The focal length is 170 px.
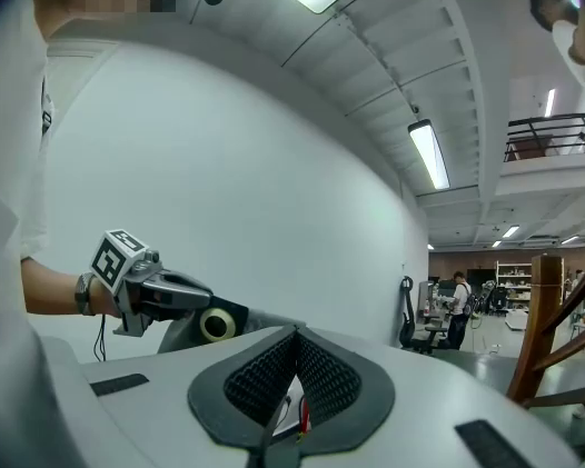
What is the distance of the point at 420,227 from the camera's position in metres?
2.634

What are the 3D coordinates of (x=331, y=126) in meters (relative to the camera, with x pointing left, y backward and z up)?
(-0.304, -1.190, 0.858)

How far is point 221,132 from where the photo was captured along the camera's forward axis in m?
0.689

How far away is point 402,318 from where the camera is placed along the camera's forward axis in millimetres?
1813

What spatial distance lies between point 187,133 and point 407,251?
8.327 ft

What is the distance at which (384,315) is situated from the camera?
58.13 inches

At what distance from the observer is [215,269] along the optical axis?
63.9cm

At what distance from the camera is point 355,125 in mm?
1437

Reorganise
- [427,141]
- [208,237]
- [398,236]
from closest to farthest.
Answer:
[208,237]
[427,141]
[398,236]

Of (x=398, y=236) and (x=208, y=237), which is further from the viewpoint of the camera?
(x=398, y=236)

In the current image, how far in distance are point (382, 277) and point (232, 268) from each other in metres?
1.385

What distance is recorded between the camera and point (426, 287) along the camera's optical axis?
2.294m

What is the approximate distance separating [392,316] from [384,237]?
3.033 feet

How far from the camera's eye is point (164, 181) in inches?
21.51

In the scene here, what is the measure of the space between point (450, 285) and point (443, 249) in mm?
2008

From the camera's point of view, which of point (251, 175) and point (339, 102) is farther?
point (339, 102)

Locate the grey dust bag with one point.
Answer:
(261,321)

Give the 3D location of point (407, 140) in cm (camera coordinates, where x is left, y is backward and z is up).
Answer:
(-121.4, -145.3, 101.6)
